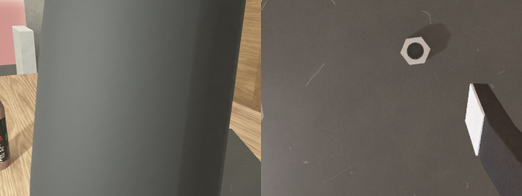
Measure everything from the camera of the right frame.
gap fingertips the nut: 4 inches
